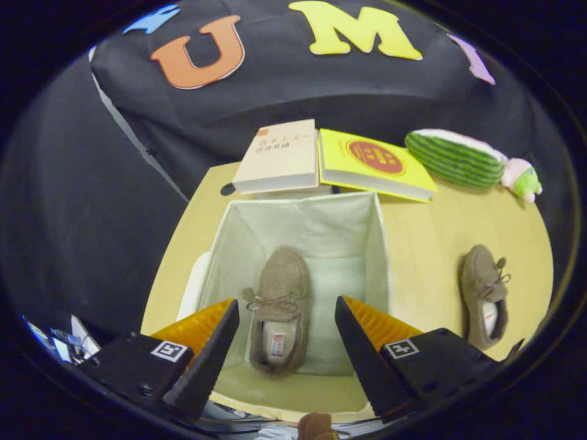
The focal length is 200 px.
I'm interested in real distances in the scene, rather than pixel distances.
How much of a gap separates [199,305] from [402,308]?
0.948 feet

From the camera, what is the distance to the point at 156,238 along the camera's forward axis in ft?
2.295

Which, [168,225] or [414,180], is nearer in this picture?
[414,180]

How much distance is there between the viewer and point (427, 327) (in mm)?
209

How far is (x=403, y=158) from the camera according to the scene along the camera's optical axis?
0.407m

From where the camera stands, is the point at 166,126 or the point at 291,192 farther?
the point at 166,126

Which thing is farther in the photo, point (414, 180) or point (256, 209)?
point (414, 180)

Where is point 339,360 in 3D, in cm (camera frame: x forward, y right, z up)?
(20.9, 7.0, -23.4)

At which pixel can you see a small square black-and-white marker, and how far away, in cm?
(169,351), 5.4 cm

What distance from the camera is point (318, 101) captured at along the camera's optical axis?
1.572 ft

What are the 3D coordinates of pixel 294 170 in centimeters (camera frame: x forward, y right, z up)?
(34.0, 0.2, 10.0)

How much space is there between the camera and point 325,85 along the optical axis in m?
0.429

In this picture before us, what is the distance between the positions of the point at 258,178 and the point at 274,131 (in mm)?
239

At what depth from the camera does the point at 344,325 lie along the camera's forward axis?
11.6 cm

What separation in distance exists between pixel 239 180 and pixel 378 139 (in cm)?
48.8

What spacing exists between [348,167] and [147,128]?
0.781 m

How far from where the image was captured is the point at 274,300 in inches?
10.34

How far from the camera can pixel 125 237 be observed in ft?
1.828
